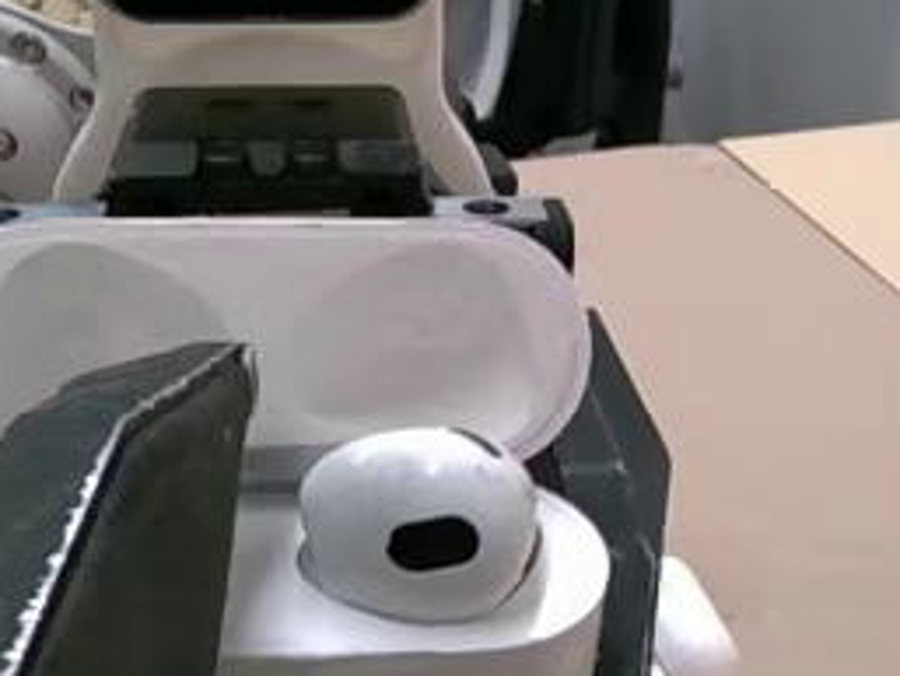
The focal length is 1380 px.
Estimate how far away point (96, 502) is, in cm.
7.0
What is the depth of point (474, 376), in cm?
12.2
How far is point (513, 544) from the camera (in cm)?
10.5
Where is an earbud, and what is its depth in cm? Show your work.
Pixel: (418, 516)
Endpoints: (302, 525), (537, 525)
Apparent span = 537 − 302 = 235 px
True span ≈ 1.8 cm
Depth = focal length × true span / apparent span = 1380 × 1.8 / 235 = 10.6 cm
